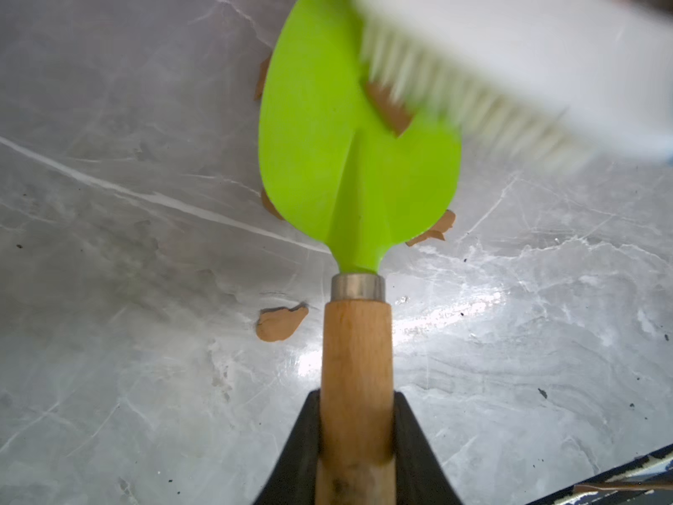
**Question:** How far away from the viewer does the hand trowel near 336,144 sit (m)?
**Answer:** Somewhere near 0.096m.

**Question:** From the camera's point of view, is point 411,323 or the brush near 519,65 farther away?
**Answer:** Probably point 411,323.

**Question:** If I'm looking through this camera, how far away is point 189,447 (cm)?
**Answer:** Around 18.1cm.

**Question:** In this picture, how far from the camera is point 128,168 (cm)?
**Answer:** 16.0cm or so.

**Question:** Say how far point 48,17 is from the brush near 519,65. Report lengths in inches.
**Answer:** About 8.6in apart.

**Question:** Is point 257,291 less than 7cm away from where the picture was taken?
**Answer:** no

